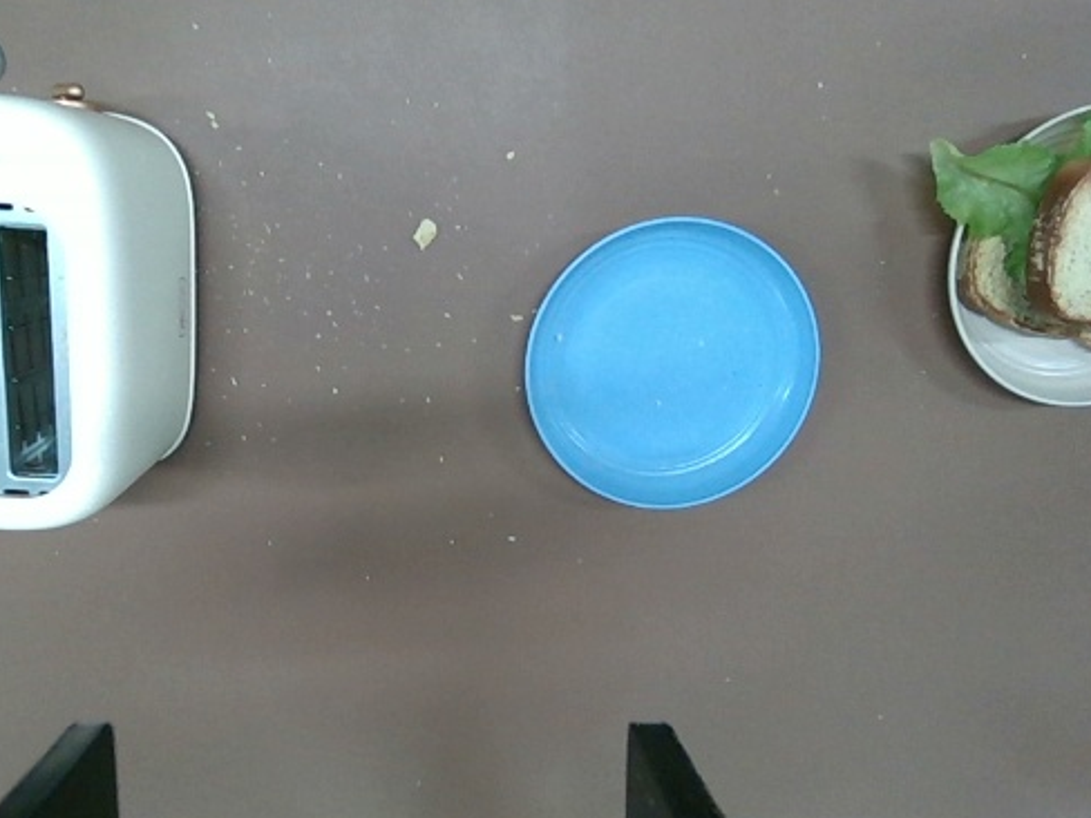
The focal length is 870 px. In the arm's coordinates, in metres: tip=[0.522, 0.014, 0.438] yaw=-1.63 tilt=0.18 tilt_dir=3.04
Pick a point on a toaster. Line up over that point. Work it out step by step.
Toaster: pixel (16, 325)
Going straight down, the gripper lands at: (418, 334)
Offset right in the picture ≈ -0.204 m
Offset up in the picture ≈ 0.036 m
Picture right, in the arm's axes = (cos(yaw), sin(yaw)) = (cos(-1.63), sin(-1.63)) = (-0.059, -0.998)
Picture up, in the arm's axes = (-sin(yaw), cos(yaw)) = (0.998, -0.059)
Move = offset right × picture right + offset up × picture up = -0.204 × (-0.059, -0.998) + 0.036 × (0.998, -0.059) = (0.048, 0.201) m
Target = tip + move = (0.522, 0.014) + (0.048, 0.201) = (0.570, 0.215) m
Distance to move = √(0.048² + 0.201²) = 0.207 m
Lined up already (within 0.02 m)? 0.207 ≥ 0.02, so no
